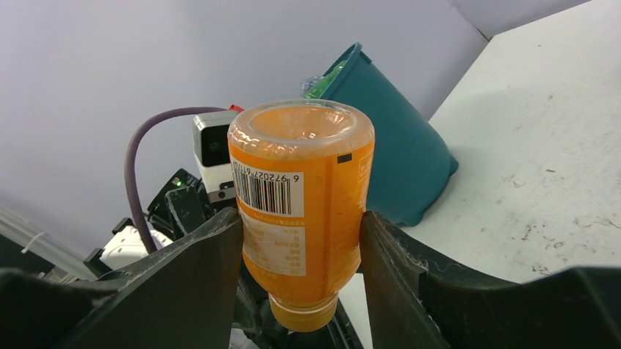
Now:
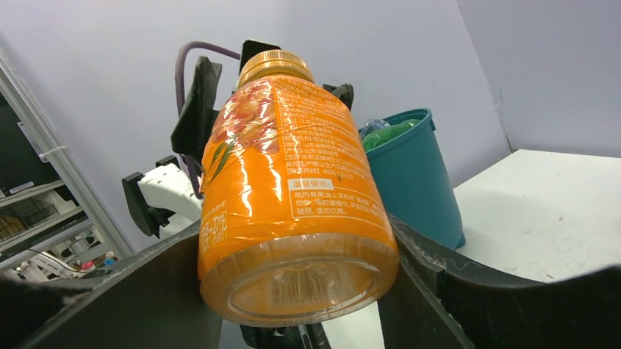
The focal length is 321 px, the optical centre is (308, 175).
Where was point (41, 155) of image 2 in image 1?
[23, 250]
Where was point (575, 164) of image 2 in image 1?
[555, 25]
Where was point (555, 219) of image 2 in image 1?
[545, 100]
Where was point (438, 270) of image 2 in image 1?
on the gripper
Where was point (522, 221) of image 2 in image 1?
[512, 116]
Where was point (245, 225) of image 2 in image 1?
moved
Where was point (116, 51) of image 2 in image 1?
[41, 123]
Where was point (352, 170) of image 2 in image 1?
moved
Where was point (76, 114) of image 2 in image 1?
[37, 199]
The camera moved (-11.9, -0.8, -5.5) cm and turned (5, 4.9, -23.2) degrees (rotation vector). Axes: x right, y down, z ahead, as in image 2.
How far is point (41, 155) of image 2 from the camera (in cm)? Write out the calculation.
Same point in image 1: (23, 250)
Lens distortion: small
Corrected for the turn = (23, 250) rotated by (-5, -4.9, 23.2) degrees = (-46, 150)
Disparity in x = -46 - 41 = -87 px
Pixels from centre = -46 - 308 = -354 px
Depth = (focal length × move right - pixels from centre × move ahead) / disparity = (321 × (-11.9) - (-354) × (-5.5)) / (-87) = (-3819.9 - 1947) / (-87) = -5766.9 / (-87) = 66.3 cm
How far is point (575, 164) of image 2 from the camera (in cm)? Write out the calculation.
Same point in image 1: (555, 25)
Lens distortion: small
Corrected for the turn = (555, 25) rotated by (-5, -4.9, 23.2) degrees = (539, 159)
Disparity in x = 539 - 575 = -36 px
Pixels from centre = 539 - 308 = 231 px
Depth = (focal length × move right - pixels from centre × move ahead) / disparity = (321 × (-11.9) - 231 × (-5.5)) / (-36) = (-3819.9 - (-1270.5)) / (-36) = -2549.4 / (-36) = 70.8 cm
